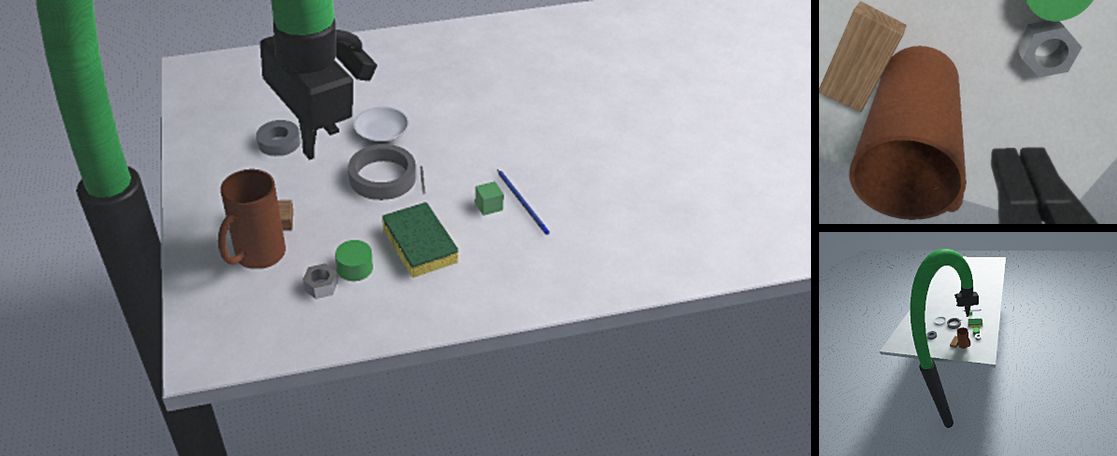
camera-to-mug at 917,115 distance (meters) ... 0.184
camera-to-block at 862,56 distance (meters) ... 0.238
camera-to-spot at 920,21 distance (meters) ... 0.247
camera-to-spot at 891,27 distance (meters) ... 0.227
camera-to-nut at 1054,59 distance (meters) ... 0.264
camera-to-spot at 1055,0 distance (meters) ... 0.216
